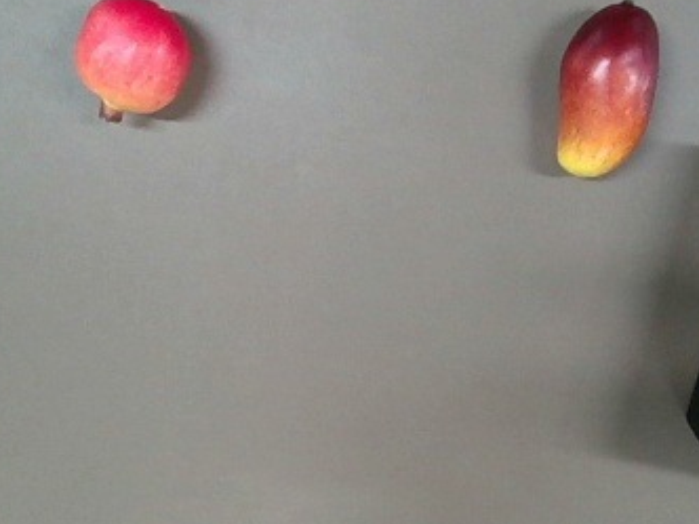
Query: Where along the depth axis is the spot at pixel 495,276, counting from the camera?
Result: 625 millimetres.
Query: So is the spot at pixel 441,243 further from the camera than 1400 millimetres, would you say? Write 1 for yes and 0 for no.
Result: 0
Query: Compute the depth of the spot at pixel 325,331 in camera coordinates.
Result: 644 millimetres.
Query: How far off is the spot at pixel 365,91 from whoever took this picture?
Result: 614 millimetres.
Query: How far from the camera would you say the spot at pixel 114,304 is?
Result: 657 millimetres.
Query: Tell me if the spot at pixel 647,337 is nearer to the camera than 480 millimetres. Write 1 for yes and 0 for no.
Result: 0
